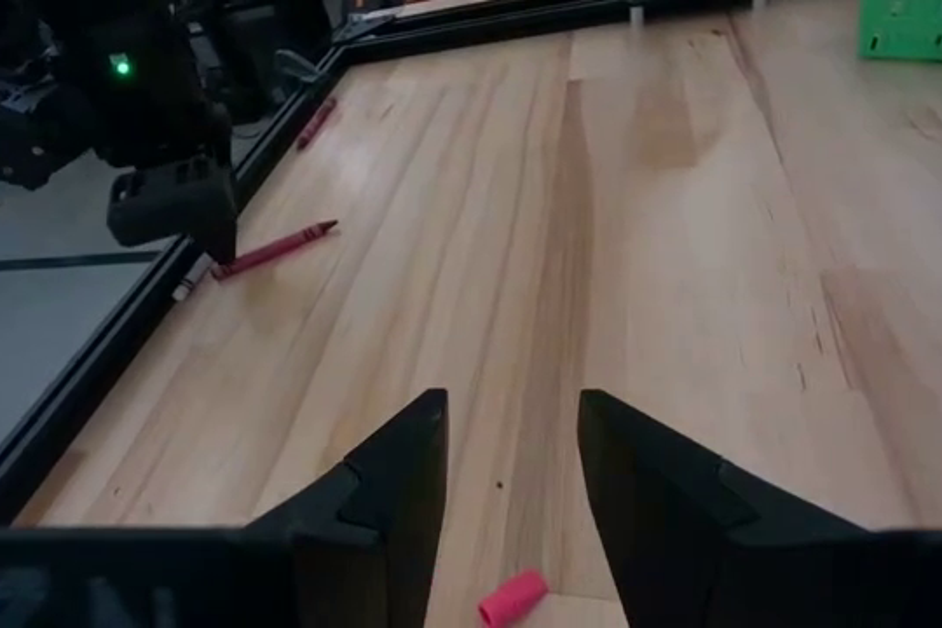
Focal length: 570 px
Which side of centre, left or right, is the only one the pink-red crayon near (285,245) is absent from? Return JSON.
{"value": "right"}
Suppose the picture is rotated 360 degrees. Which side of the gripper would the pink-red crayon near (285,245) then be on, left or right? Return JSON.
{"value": "left"}
